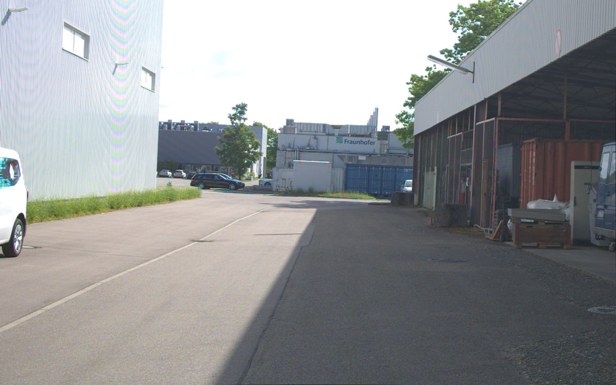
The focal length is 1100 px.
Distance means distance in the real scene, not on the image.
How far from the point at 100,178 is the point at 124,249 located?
24.3m

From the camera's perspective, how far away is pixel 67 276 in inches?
617

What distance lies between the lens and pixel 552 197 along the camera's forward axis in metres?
28.1

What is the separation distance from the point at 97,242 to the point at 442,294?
10331 millimetres

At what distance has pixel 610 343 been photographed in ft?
33.8

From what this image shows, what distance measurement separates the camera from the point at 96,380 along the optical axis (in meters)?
8.19

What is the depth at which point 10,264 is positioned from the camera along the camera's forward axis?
16.7m

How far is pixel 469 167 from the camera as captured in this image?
40860 mm

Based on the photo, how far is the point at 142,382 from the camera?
808 cm

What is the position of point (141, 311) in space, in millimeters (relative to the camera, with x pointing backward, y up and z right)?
(-12410, -1379, -1852)

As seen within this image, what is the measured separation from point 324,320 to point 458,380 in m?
3.40

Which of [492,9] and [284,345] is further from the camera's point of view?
[492,9]

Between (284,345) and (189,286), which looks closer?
(284,345)

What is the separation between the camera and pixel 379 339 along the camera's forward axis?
34.1 feet

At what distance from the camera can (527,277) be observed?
17189 millimetres

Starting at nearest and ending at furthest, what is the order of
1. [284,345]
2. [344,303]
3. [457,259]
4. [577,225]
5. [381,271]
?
1. [284,345]
2. [344,303]
3. [381,271]
4. [457,259]
5. [577,225]

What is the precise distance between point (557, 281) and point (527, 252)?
6123 mm

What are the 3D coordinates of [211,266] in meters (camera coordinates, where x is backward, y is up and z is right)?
(-18.19, -1.28, -1.56)

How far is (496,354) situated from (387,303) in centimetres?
376

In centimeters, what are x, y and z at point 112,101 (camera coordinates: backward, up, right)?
(-4662, 367, -823)

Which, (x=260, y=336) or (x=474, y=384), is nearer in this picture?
(x=474, y=384)

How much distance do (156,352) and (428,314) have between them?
379 centimetres

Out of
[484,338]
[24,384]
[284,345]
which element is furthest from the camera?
[484,338]
